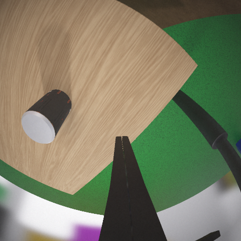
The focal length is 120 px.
Input: Where along the depth axis is the can located at (46, 116), counting from the camera?
Output: 16.4 cm
Input: How far away from the viewer does the surface at (132, 67) sit?
Output: 22.7 cm
Input: Figure out the depth difference between the surface at (163, 4) and the closer surface at (107, 76)
Output: 9.2 cm
Input: Estimate how far the surface at (163, 4) lies from the can located at (46, 116) in the physical scene.
Output: 63.4 cm
